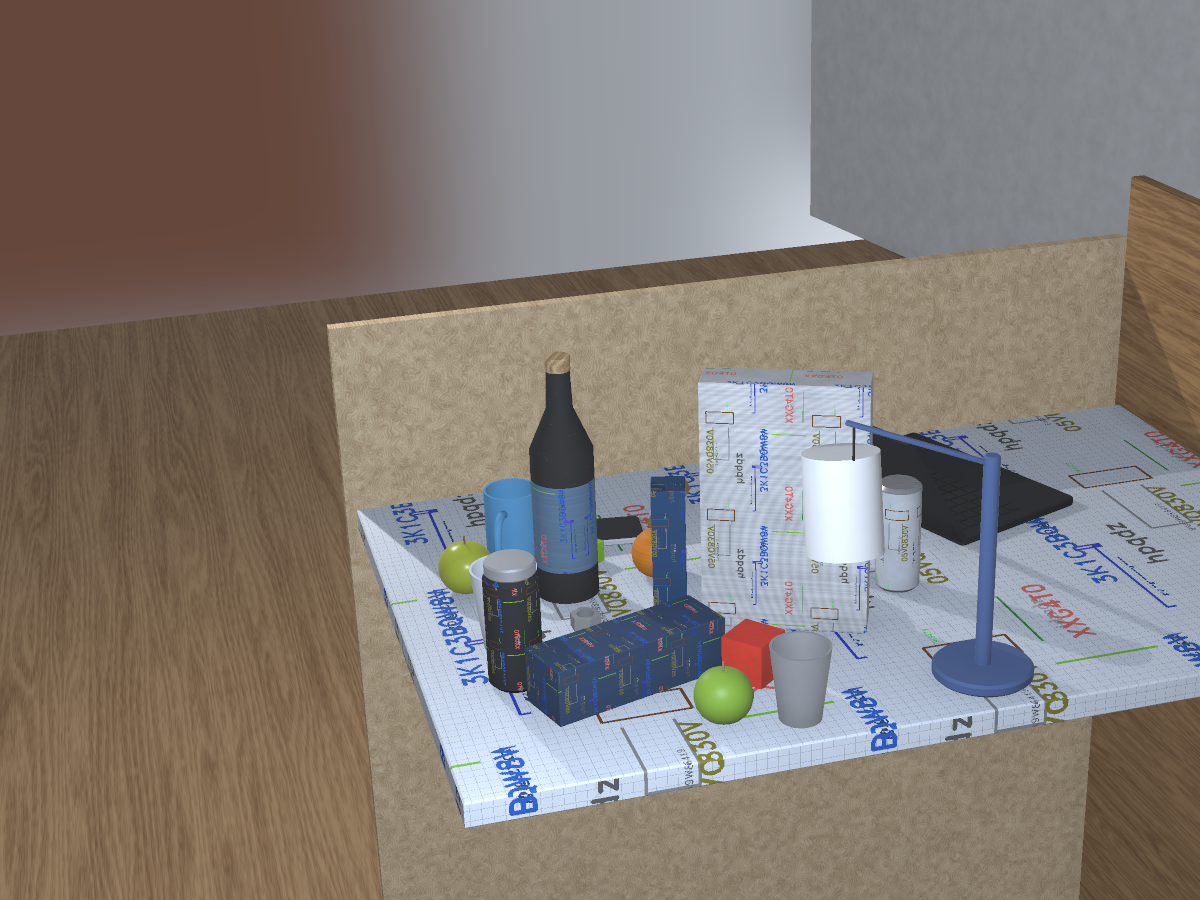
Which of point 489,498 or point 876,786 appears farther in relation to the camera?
point 876,786

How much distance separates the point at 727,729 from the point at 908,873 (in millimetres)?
1220

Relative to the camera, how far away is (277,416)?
551.3 centimetres

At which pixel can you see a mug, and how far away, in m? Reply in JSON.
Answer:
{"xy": [509, 515], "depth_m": 2.275}

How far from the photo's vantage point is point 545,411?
7.108 feet

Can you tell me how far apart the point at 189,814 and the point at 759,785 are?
1.234 meters

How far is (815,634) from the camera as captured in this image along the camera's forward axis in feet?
6.403

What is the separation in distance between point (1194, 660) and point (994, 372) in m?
0.780

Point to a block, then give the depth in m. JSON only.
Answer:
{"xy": [750, 650], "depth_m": 2.009}

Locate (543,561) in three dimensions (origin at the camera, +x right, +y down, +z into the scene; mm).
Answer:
(-67, 133, 2215)

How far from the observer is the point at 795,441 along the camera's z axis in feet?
6.739

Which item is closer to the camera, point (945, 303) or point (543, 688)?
point (543, 688)

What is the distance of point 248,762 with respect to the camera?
3716mm

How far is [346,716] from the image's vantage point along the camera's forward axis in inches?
152.38

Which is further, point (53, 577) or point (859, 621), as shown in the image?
point (53, 577)

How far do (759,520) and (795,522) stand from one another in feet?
0.133

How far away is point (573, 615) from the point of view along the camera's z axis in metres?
2.160

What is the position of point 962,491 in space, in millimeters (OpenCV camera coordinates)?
(479, 55, 2457)

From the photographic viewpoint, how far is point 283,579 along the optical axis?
448.6cm
